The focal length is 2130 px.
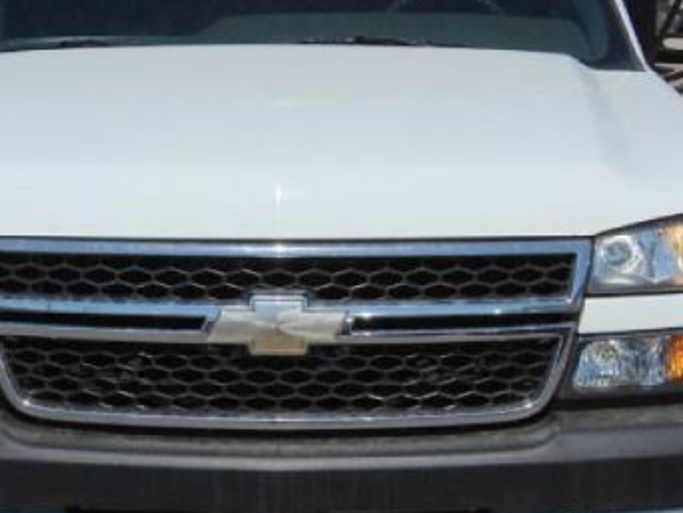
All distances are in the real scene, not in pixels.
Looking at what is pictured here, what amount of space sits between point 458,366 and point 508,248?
25 cm

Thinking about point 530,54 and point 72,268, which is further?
point 530,54

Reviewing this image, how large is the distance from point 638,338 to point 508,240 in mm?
330

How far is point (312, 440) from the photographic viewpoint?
412cm

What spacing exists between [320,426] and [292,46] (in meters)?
1.47

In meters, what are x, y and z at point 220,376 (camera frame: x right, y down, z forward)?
(-0.23, 0.23, 4.11)

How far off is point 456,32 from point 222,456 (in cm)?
182

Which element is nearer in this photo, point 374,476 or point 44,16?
point 374,476

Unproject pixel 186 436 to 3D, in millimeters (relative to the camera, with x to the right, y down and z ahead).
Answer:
(-298, 346, 4109)

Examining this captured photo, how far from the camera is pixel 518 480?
4057mm

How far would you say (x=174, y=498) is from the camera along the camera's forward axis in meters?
4.02

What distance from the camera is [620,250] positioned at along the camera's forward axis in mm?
4196

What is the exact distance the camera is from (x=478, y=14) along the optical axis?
5579 mm

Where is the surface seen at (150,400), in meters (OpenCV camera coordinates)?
(-0.37, 0.28, 4.13)

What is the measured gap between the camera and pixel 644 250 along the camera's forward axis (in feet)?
13.8

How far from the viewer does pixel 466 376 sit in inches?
164

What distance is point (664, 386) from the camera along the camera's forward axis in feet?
13.9

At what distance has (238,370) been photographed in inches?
161

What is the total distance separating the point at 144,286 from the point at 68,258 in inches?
6.1

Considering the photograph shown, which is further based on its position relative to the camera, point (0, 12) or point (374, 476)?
point (0, 12)

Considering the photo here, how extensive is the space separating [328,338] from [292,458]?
0.78 feet
